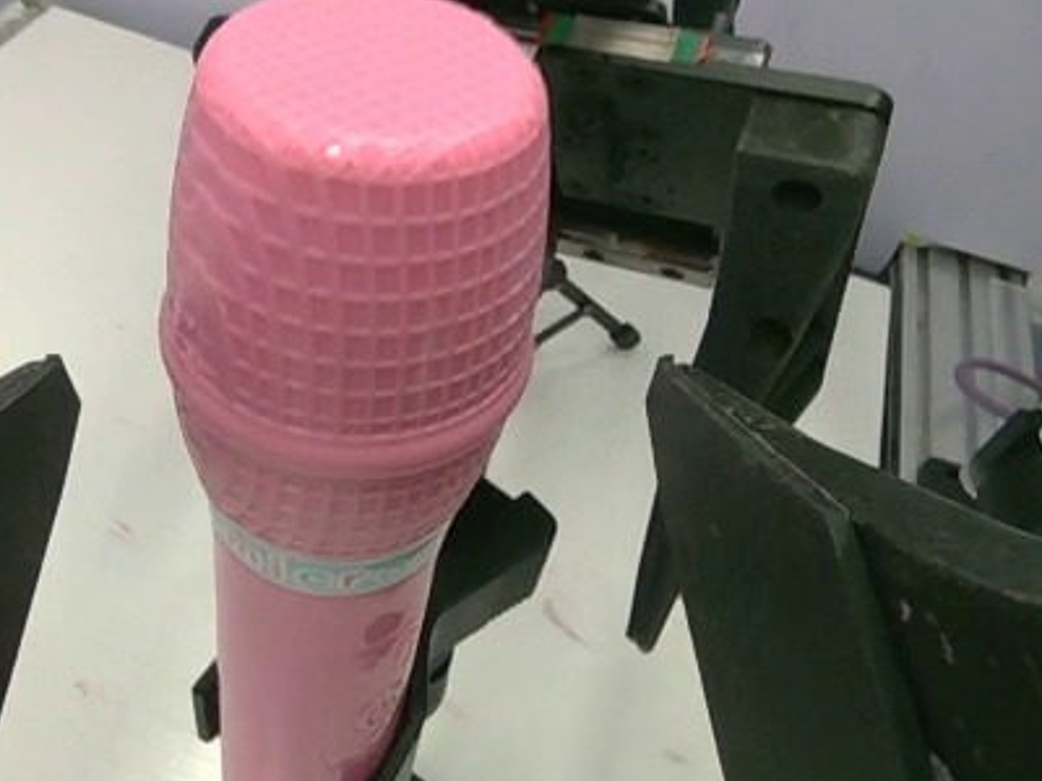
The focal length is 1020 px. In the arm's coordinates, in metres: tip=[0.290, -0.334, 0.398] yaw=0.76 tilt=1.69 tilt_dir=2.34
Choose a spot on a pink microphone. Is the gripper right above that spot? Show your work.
Pink microphone: at (358, 209)
Where the gripper would land: (359, 390)
Gap right in the image ≈ -0.004 m
Gap up in the image ≈ -0.023 m, after correcting for the viewing angle (in raw pixels, the point is above the landing spot)
Image right, in the arm's axes = (cos(yaw), sin(yaw)) = (cos(0.76), sin(0.76)) = (0.725, 0.689)
Image up, in the arm's axes = (-sin(yaw), cos(yaw)) = (-0.689, 0.725)
Move = gap right × image right + gap up × image up = -0.004 × (0.725, 0.689) + (-0.023) × (-0.689, 0.725) = (0.013, -0.019) m
New position = tip + move = (0.290, -0.334) + (0.013, -0.019) = (0.303, -0.353) m
Length of the move = √(0.013² + (-0.019)²) = 0.023 m
Lined up (within 0.02 m)? 0.023 ≥ 0.02, so no
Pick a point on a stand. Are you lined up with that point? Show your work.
Stand: at (496, 548)
Where the gripper would land: (359, 390)
Gap right in the image ≈ 0.034 m
Gap up in the image ≈ 0.023 m, after correcting for the viewing angle (in raw pixels, the point is below the landing spot)
Image right, in the arm's axes = (cos(yaw), sin(yaw)) = (cos(0.76), sin(0.76)) = (0.725, 0.689)
Image up, in the arm's axes = (-sin(yaw), cos(yaw)) = (-0.689, 0.725)
Move = gap right × image right + gap up × image up = 0.034 × (0.725, 0.689) + 0.023 × (-0.689, 0.725) = (0.009, 0.040) m
New position = tip + move = (0.290, -0.334) + (0.009, 0.040) = (0.299, -0.294) m
Length of the move = √(0.009² + 0.040²) = 0.041 m
Lined up (within 0.02 m)? 0.041 ≥ 0.02, so no
